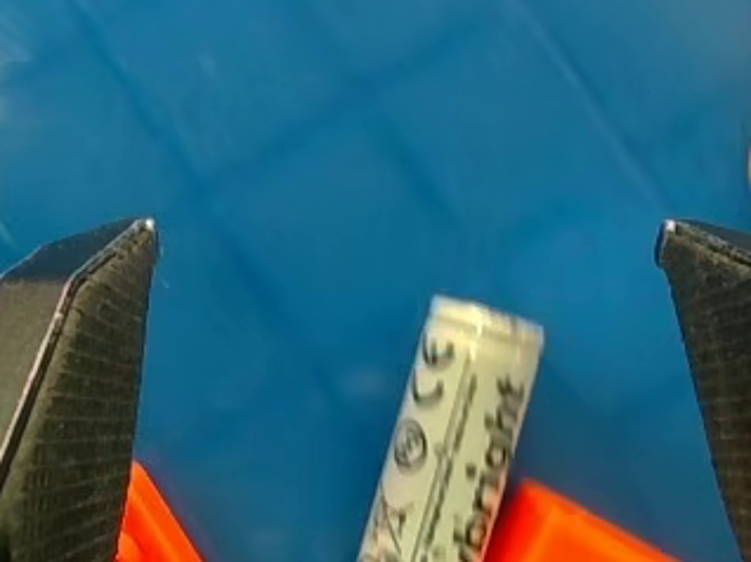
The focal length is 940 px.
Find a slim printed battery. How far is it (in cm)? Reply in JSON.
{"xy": [438, 541], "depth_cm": 11.1}
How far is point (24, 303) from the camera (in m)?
0.077
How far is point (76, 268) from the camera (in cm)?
8.2
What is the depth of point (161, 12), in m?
0.133
